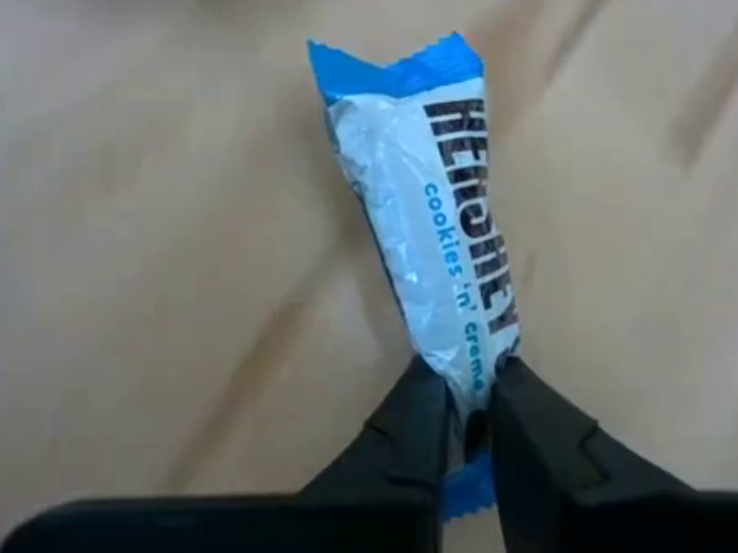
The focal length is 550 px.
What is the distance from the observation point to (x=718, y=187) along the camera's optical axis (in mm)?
124

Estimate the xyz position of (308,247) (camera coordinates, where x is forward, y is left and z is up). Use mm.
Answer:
(99, 11, 5)

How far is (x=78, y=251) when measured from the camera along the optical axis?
91mm

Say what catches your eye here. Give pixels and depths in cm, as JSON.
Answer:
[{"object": "blue-and-white bar", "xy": [436, 232], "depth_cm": 9.1}]

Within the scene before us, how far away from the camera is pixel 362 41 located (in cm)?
10.4

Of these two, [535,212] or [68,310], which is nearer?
[68,310]

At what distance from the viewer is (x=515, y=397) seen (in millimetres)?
85

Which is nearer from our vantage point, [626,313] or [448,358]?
[448,358]

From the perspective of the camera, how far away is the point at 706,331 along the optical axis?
12.1 cm

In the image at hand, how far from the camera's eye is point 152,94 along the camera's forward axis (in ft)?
0.310

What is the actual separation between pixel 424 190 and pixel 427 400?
0.113 ft

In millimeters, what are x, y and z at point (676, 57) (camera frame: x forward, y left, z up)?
(122, -72, 51)

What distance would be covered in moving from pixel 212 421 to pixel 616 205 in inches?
3.66

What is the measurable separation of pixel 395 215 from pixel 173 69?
45 mm

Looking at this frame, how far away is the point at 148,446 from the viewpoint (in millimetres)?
92

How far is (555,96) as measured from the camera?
114mm
